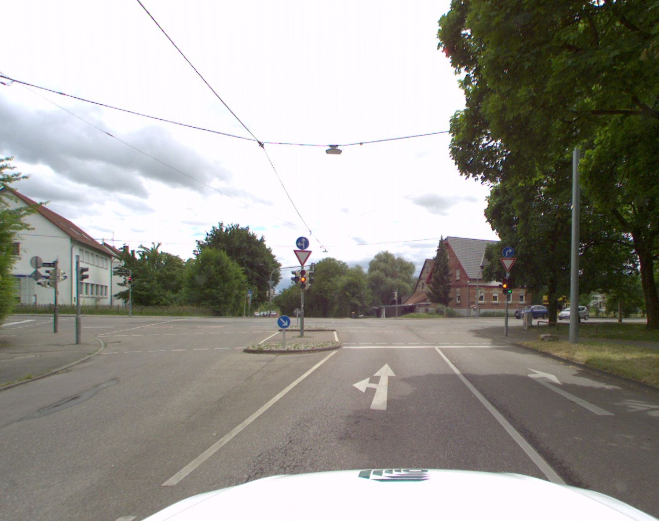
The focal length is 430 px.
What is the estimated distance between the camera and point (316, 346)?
1421 centimetres

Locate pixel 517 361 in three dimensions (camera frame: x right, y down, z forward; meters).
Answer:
(5.47, 2.84, 11.48)

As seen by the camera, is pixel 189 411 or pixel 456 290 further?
pixel 456 290

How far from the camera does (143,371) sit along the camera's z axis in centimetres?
1041

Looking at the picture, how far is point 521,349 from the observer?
581 inches

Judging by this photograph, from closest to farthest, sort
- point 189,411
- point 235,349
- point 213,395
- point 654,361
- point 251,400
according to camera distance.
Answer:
point 189,411
point 251,400
point 213,395
point 654,361
point 235,349

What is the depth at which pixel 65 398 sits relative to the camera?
7448mm

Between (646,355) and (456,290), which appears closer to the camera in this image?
(646,355)

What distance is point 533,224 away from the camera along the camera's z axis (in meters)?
20.0

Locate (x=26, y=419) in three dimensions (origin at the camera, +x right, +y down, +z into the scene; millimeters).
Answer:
(-4060, 2161, 6249)

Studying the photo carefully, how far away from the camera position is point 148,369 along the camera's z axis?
10.7 metres

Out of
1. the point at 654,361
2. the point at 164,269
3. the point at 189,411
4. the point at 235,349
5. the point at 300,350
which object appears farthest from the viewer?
the point at 164,269

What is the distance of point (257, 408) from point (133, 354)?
368 inches

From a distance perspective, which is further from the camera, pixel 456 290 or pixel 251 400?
pixel 456 290

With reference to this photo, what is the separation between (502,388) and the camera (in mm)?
7412

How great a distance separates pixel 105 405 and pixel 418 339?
46.0 feet

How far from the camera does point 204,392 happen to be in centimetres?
771

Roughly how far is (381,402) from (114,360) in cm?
932

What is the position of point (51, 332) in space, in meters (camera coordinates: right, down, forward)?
(-13.59, 3.67, 23.11)

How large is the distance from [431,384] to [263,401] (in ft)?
10.5

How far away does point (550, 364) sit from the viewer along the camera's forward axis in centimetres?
1078

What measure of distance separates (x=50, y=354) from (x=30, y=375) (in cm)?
575

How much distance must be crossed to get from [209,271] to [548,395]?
139 feet
